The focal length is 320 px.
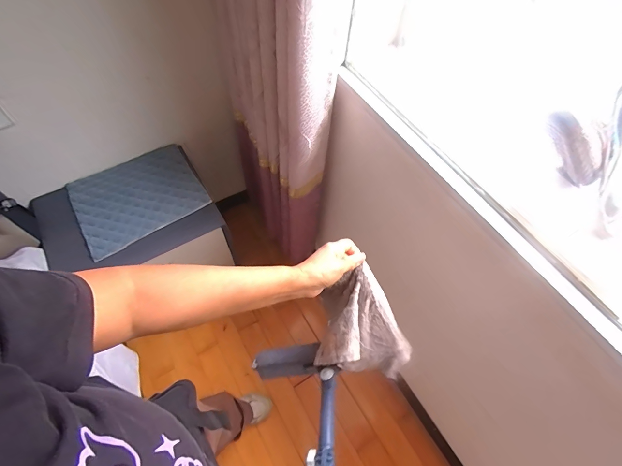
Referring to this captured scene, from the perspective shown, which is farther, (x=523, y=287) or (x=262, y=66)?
(x=523, y=287)

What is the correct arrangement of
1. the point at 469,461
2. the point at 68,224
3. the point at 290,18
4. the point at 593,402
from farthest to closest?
the point at 469,461 → the point at 593,402 → the point at 68,224 → the point at 290,18

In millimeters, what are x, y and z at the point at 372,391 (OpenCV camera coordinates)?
(228, 590, 1196)

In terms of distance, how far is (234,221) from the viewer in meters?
1.453

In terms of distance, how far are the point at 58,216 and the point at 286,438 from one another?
105.8 centimetres

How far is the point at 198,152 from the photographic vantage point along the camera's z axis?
4.102ft

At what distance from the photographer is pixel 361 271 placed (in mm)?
476

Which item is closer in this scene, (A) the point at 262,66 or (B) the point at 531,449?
(A) the point at 262,66

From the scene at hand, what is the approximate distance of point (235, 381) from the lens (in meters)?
1.258

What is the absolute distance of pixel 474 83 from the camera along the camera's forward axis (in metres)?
0.771

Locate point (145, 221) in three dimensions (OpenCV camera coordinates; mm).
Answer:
(-511, -35, 995)

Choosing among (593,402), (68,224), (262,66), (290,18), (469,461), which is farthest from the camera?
(469,461)

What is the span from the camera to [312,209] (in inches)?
40.50

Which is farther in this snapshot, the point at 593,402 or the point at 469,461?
the point at 469,461

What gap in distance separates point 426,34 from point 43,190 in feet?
4.020

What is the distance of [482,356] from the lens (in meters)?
1.224

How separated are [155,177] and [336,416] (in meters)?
1.033

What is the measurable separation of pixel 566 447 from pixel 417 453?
49.7cm

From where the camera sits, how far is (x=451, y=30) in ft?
2.485

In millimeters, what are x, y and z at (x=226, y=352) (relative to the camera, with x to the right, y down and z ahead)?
(-338, 475, 1280)

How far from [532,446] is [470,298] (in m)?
0.558

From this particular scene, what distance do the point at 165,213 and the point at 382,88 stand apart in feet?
2.386

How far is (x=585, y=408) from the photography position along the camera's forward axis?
1082 millimetres
